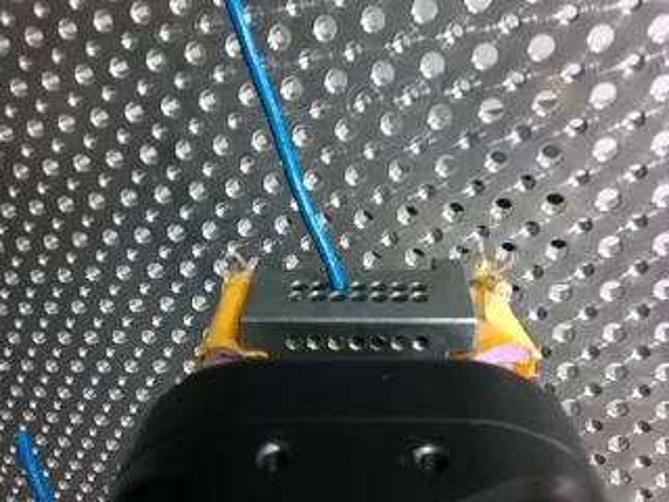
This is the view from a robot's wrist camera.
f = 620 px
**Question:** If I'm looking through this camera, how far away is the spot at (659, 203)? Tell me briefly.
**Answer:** The spot at (659, 203) is at a depth of 23.5 cm.

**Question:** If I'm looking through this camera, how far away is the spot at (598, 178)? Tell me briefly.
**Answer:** The spot at (598, 178) is at a depth of 23.7 cm.

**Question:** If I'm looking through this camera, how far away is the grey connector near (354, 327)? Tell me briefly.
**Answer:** The grey connector near (354, 327) is at a depth of 10.9 cm.

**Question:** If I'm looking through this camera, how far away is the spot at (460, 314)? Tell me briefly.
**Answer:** The spot at (460, 314) is at a depth of 10.9 cm.

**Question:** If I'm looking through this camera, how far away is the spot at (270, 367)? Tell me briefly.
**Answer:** The spot at (270, 367) is at a depth of 8.5 cm.

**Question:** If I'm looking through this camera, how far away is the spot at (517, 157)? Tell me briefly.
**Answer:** The spot at (517, 157) is at a depth of 24.4 cm.

